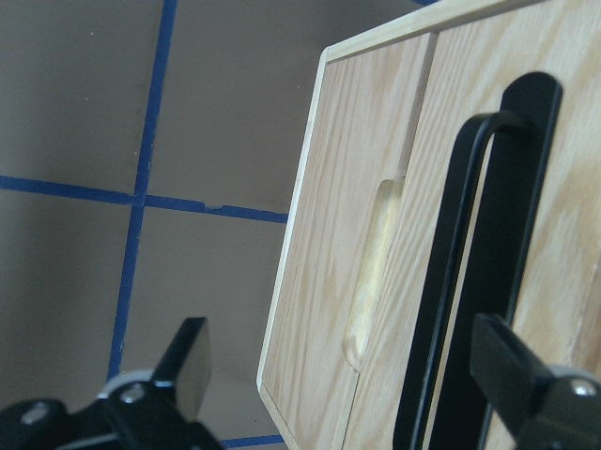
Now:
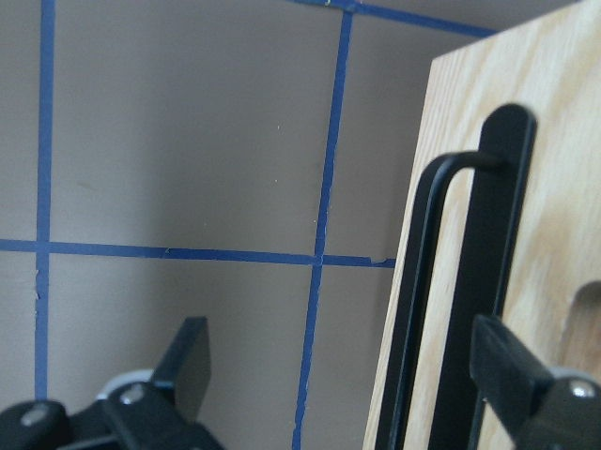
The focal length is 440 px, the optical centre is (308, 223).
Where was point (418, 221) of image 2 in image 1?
moved
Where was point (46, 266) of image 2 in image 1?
out of view
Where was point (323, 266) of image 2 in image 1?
[145, 208]
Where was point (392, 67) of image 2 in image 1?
out of view
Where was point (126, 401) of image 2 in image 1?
on the gripper
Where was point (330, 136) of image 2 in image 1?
[158, 54]
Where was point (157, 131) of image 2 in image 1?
out of view
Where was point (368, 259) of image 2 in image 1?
[201, 204]
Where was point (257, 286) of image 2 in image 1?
[59, 224]
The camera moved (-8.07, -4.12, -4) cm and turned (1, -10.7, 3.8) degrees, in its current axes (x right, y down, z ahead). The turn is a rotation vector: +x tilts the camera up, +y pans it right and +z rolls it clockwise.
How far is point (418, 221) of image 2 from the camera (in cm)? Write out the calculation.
Same point in image 1: it moved, so can't triangulate
Depth ≈ 18.1 cm
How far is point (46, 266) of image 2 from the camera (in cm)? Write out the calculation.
Same point in image 1: out of view, so can't triangulate
Depth ≈ 37.2 cm
